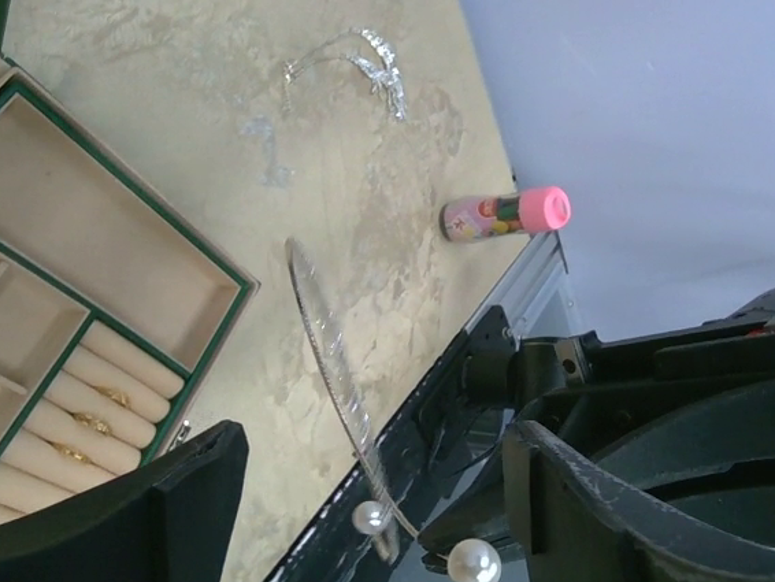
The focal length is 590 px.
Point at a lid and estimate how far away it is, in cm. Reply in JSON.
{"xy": [542, 206], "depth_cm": 55.6}
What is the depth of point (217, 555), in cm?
12.6
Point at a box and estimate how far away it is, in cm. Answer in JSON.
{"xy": [34, 301], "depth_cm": 28.1}
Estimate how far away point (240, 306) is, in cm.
36.1
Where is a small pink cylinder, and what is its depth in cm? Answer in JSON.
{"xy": [478, 218], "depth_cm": 59.8}
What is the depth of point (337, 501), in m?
0.508
